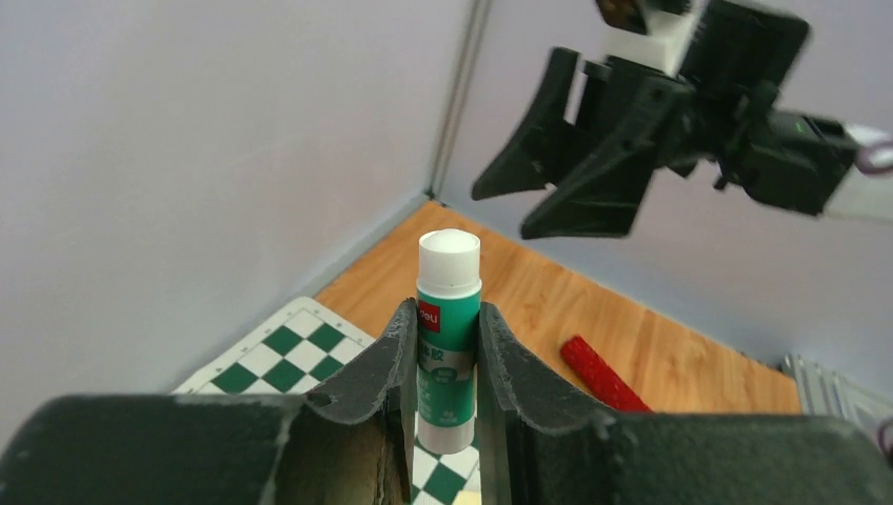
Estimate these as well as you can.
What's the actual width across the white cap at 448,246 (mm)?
17
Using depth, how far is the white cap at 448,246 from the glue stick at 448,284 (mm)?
10
